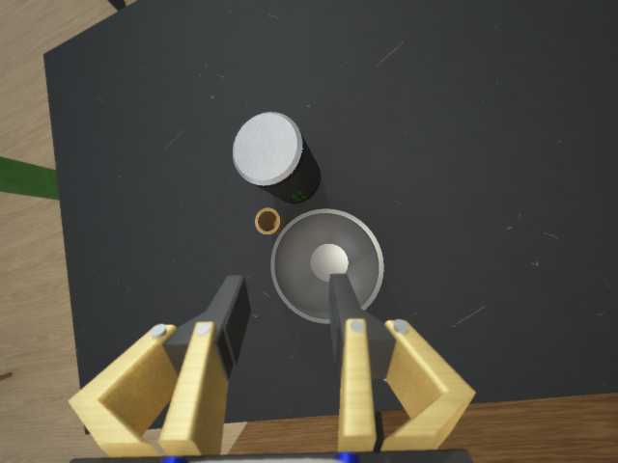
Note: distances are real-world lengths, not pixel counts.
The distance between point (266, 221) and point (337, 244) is 101 millimetres.
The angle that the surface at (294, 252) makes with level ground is 41°.
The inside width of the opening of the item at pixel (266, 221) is 25 millimetres.
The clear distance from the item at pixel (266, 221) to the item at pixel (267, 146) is 16 millimetres.
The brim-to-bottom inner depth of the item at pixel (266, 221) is 47 millimetres.
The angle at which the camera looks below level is 77°.
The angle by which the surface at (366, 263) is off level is 44°.
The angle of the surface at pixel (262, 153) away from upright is 90°.
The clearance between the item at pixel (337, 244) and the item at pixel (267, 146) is 24 millimetres.
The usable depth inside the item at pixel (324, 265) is 42 millimetres.
